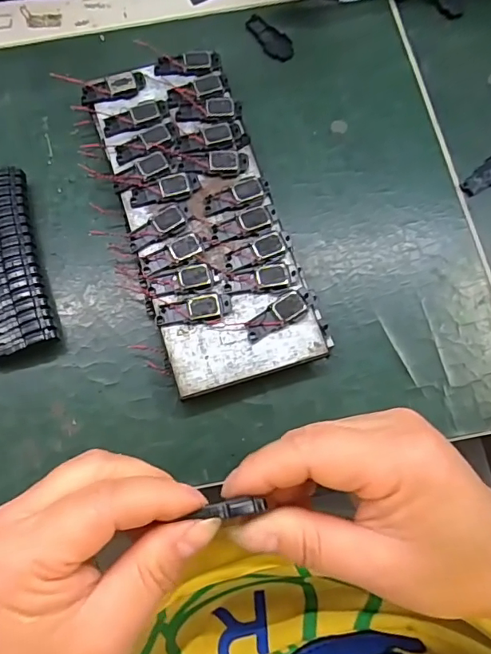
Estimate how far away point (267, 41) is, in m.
0.321
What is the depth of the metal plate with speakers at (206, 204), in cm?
28.3
